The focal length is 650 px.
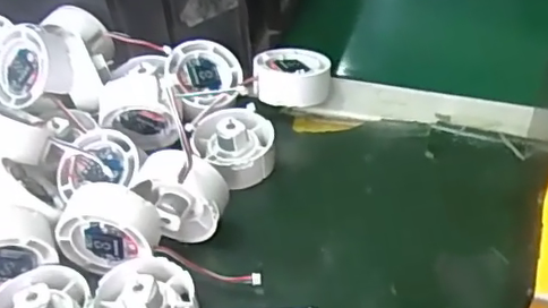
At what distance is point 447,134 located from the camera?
0.441 meters

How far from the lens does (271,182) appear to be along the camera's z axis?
441 millimetres

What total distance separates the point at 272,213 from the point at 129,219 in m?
0.102

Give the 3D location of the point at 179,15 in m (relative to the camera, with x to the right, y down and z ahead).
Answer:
(-0.068, -0.100, 0.480)

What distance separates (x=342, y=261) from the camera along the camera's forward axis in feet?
1.233

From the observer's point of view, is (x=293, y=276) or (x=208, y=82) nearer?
(x=293, y=276)

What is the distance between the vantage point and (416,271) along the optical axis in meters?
0.364

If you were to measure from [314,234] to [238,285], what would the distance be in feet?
0.199

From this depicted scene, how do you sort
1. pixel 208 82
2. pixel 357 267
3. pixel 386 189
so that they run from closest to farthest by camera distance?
1. pixel 357 267
2. pixel 386 189
3. pixel 208 82

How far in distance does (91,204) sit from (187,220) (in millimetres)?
60

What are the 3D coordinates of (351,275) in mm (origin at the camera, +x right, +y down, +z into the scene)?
(44, 69, 367)

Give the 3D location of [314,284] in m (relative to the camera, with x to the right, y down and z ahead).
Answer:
(0.023, 0.074, 0.365)

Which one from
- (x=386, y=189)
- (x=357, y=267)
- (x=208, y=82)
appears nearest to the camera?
(x=357, y=267)

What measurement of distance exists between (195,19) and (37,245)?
20.4cm

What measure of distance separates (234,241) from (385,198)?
9.9cm

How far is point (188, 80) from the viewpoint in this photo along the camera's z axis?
1.510 feet

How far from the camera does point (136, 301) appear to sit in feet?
1.097

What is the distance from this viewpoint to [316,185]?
1.419 ft

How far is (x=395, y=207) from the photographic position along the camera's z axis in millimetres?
402

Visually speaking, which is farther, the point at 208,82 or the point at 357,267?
the point at 208,82

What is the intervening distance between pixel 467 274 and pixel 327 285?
0.078 meters

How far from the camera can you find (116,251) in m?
0.367

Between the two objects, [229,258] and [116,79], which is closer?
[229,258]
